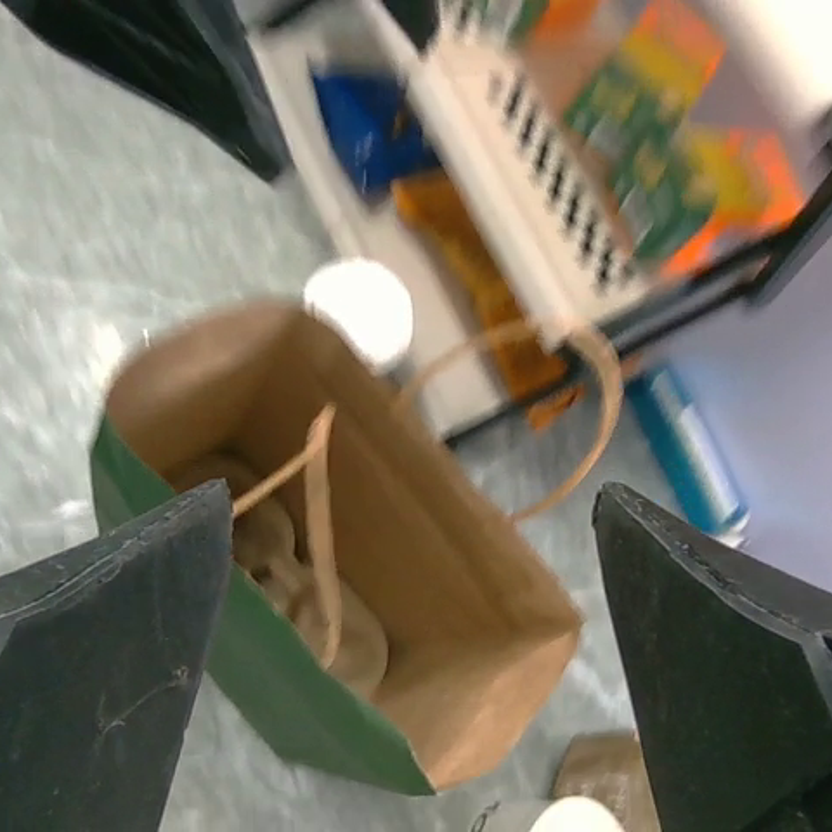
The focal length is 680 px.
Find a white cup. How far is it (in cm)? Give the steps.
Pixel: (357, 295)
Edges: (324, 267), (409, 345)
Apparent span = sqrt((409 - 324)^2 + (345 - 267)^2) = 115 px
Physical span ≈ 9.1 cm
Distance from the camera = focal length * physical span / apparent span = 680 * 9.1 / 115 = 53.8 cm
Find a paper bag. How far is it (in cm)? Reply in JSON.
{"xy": [481, 624], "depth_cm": 39.2}
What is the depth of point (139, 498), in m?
0.317
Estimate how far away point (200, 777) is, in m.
0.469
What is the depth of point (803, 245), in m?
0.392
